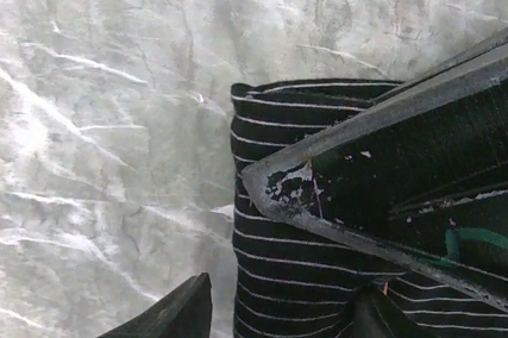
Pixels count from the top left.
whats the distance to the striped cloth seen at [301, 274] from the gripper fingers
1.5 centimetres
